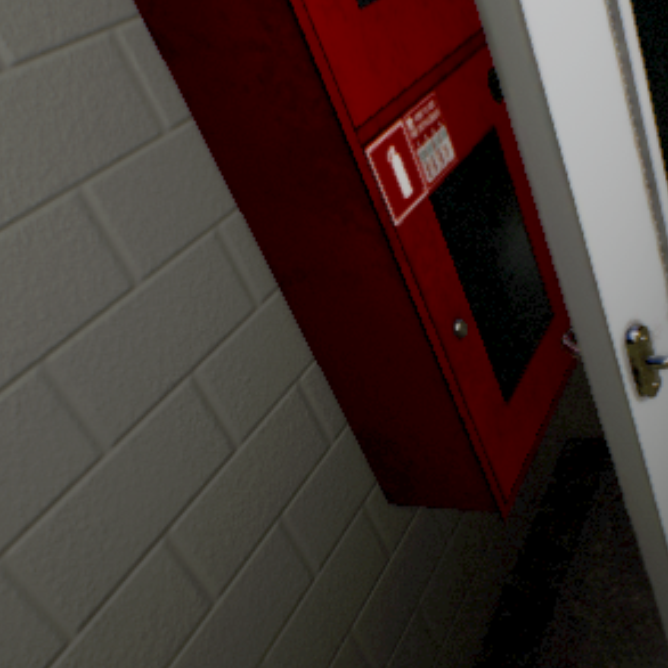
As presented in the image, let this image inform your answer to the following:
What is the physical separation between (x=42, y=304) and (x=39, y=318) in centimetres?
2

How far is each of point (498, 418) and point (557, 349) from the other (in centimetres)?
36

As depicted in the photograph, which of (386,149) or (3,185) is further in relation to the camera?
(386,149)

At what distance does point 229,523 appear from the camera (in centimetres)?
126

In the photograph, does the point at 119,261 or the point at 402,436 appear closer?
the point at 119,261

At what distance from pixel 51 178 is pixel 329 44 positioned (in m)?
0.44

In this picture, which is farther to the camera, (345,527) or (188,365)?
(345,527)

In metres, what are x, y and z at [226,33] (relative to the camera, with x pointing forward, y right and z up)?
(1.14, -0.16, 0.45)

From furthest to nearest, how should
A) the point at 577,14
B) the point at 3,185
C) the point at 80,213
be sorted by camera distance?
the point at 80,213, the point at 3,185, the point at 577,14

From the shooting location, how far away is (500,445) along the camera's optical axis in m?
1.45

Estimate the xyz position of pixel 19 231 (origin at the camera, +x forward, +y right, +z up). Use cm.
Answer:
(102, -42, 13)

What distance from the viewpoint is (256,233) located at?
1.35m

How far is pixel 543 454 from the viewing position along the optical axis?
7.62ft

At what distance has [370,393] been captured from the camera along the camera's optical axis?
4.75 ft

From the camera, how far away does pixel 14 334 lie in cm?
100

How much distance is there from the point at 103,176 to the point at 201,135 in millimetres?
224

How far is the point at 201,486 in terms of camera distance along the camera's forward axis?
1.22 metres

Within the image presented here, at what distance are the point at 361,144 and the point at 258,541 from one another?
71 cm

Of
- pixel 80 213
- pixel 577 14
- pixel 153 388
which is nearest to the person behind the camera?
pixel 577 14

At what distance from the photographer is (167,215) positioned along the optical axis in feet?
3.98

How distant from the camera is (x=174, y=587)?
1.16m

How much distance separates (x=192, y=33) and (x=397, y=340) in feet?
1.98

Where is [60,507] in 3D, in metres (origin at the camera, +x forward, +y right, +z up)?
(1.02, -0.38, -0.24)
